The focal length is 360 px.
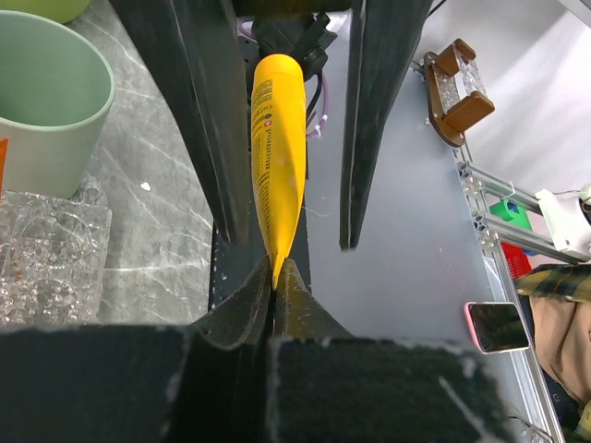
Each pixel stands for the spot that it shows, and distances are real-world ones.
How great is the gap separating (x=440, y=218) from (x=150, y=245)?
0.480 meters

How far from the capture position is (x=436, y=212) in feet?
2.040

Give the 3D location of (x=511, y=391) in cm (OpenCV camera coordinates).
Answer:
(32.6, 25.3, 53.8)

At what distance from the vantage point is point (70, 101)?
0.277 metres

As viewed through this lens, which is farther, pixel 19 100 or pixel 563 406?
pixel 563 406

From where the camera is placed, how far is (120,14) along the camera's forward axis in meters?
0.072

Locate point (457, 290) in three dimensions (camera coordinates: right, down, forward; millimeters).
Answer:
(257, 105, 566)

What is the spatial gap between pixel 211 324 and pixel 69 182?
26.0 cm

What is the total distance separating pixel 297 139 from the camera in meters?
0.158

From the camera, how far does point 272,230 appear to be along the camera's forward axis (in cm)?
13.1

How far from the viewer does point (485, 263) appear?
0.644m

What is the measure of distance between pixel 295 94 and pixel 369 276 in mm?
339

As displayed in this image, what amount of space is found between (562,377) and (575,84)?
2.726 feet

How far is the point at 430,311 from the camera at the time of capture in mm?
510

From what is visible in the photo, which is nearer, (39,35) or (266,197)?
(266,197)

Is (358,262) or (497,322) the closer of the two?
(358,262)

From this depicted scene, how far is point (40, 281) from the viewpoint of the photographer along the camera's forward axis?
0.914 ft

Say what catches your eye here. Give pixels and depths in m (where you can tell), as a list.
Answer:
- transparent speckled plastic tray [46, 268]
- yellow wedge-shaped toothpaste tube [277, 138]: 0.153 m
- pale green cup [42, 101]: 0.279 m
